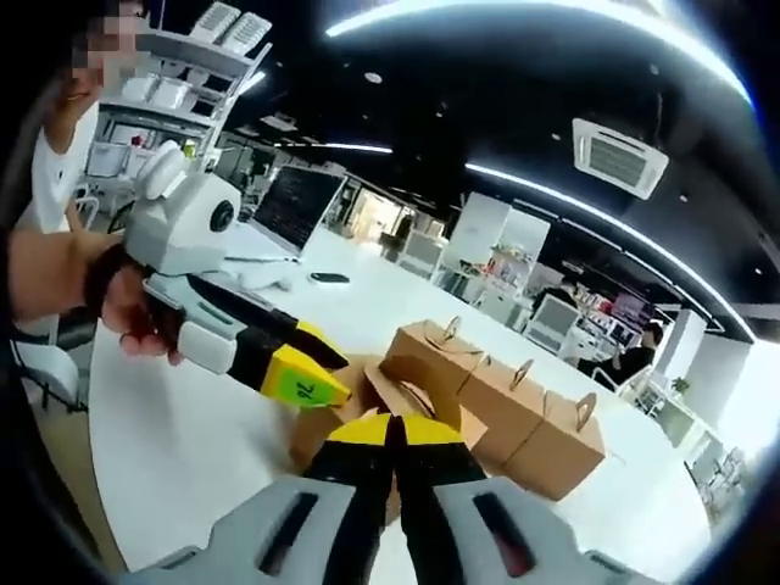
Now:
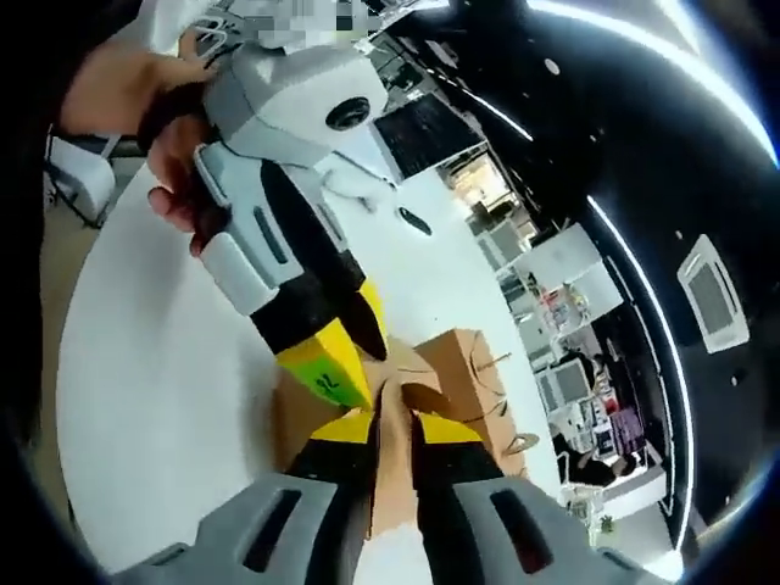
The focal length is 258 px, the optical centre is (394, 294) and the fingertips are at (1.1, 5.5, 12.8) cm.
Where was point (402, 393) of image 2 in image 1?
[384, 374]
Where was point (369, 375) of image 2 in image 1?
[340, 380]
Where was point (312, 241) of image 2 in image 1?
[245, 310]
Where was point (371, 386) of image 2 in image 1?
[344, 386]
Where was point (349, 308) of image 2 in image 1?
[295, 339]
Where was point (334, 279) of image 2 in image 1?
[273, 326]
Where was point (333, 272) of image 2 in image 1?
[270, 322]
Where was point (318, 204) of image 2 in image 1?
[239, 291]
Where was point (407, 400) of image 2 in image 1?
[392, 377]
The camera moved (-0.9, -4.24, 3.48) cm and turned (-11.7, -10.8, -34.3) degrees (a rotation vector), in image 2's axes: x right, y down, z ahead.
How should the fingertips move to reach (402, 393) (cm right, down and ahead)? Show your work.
Same point in image 1: (384, 374)
Lens distortion: small
Corrected for the turn = (384, 374) rotated by (11.7, 10.8, 34.3) degrees = (403, 317)
Shift in y = 317 - 393 = -76 px
Pixels from centre = 317 - 294 = 23 px
Depth = (focal length * move down - pixels from centre * move ahead) / shift = (258 * (-4.24) - 23 * 3.48) / (-76) = (-1093.92 - 80.04) / (-76) = -1173.96 / (-76) = 15.4 cm
Right of the camera ~ 0.5 cm
Down from the camera ~ 6.3 cm
From the fingertips = (right, down, depth) - fingertips = (0.5, 6.3, 15.4) - (1.1, 5.5, 12.8) = (-0.6, 0.8, 2.6) cm
Is that point where the fingertips would close? no
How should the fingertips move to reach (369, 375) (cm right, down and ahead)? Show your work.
Same point in image 1: (340, 380)
Lens distortion: small
Corrected for the turn = (340, 380) rotated by (11.7, 10.8, 34.3) degrees = (366, 297)
Shift in y = 297 - 375 = -78 px
Pixels from centre = 297 - 294 = 3 px
Depth = (focal length * move down - pixels from centre * move ahead) / shift = (258 * (-4.24) - 3 * 3.48) / (-78) = (-1093.92 - 10.44) / (-78) = -1104.36 / (-78) = 14.2 cm
Right of the camera ~ -1.4 cm
Down from the camera ~ 4.7 cm
From the fingertips = (right, down, depth) - fingertips = (-1.4, 4.7, 14.2) - (1.1, 5.5, 12.8) = (-2.5, -0.8, 1.4) cm
Is that point where the fingertips would close? maybe
